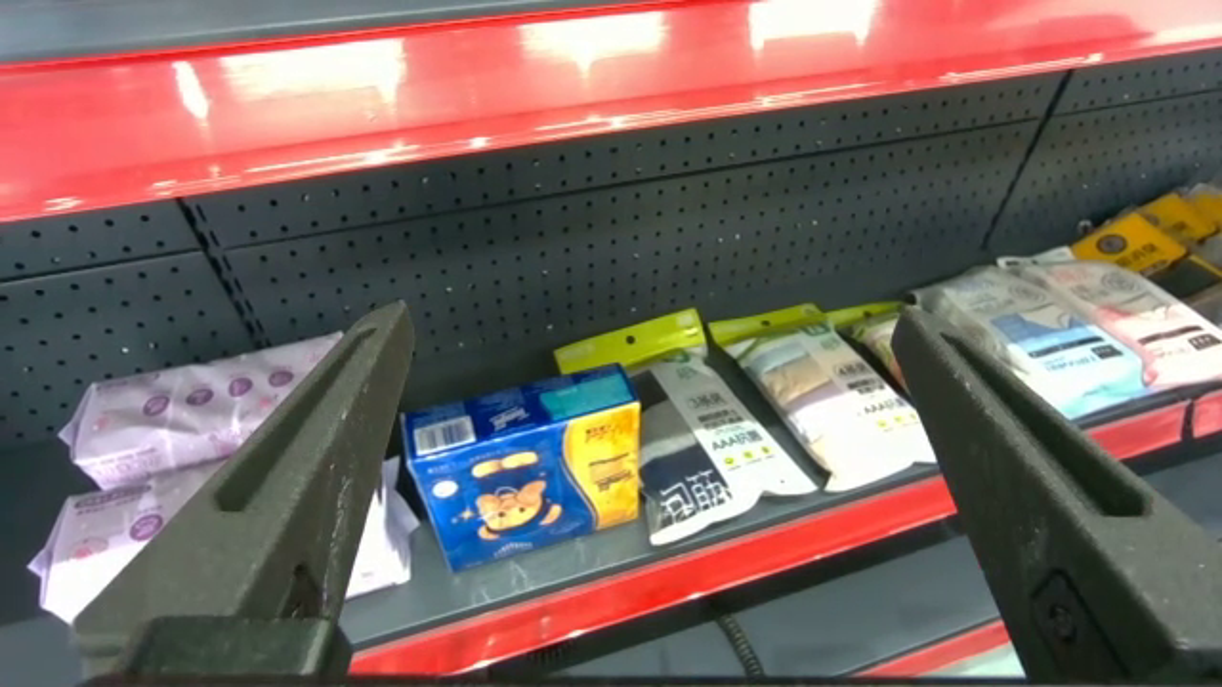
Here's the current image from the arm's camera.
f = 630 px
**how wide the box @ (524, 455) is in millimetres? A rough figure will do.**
158mm

